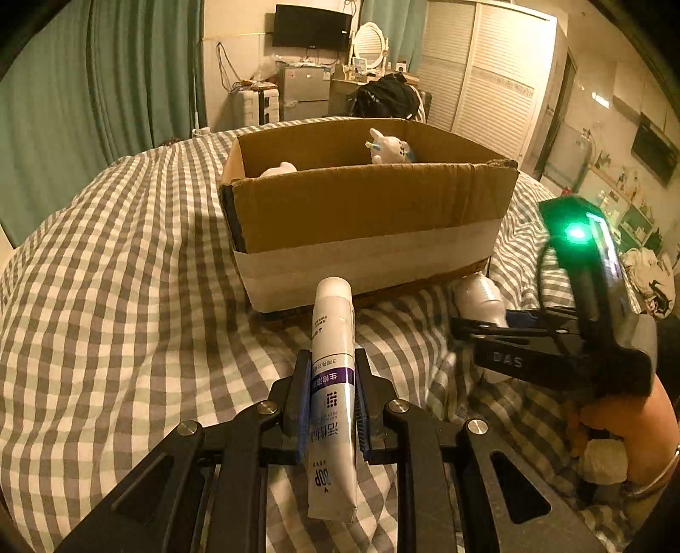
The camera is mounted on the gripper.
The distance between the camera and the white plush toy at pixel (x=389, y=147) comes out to ten inches.
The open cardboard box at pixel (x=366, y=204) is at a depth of five inches.
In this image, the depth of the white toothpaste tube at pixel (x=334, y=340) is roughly four inches.
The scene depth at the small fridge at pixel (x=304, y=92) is sixty-two inches.
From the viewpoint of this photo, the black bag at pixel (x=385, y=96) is forty-six inches away.
